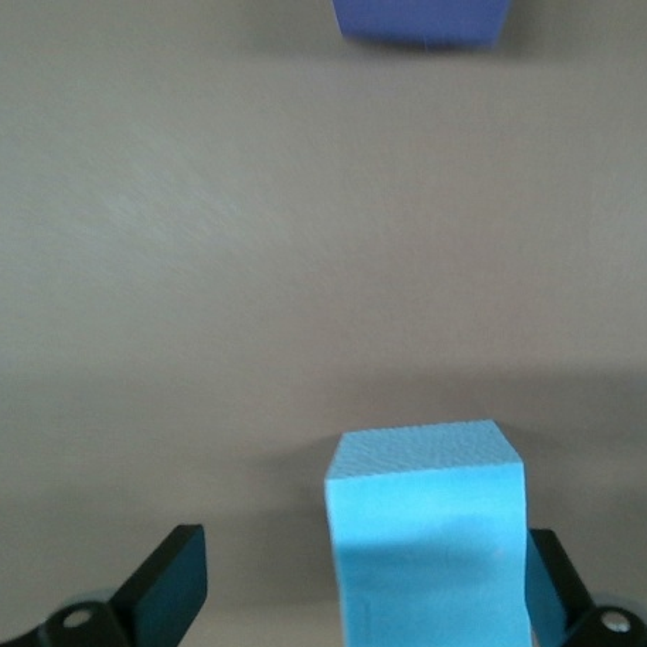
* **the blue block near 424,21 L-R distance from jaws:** 17 millimetres right
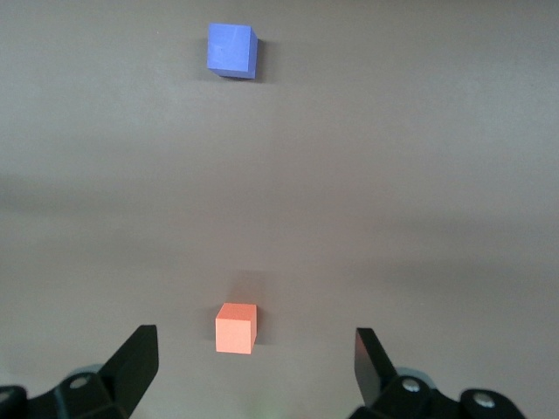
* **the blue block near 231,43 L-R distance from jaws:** 56 millimetres left
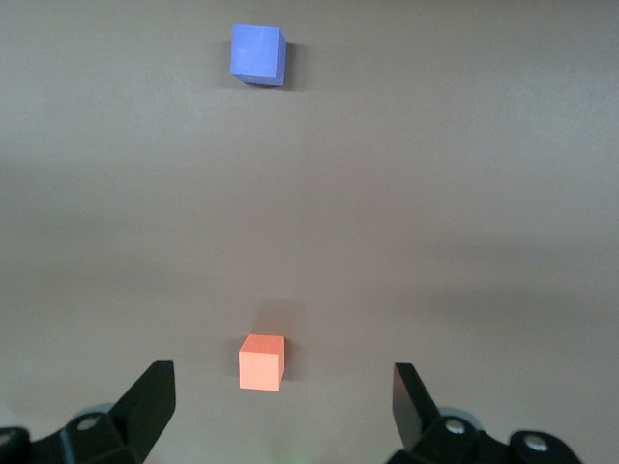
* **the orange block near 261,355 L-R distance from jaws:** 62 millimetres left
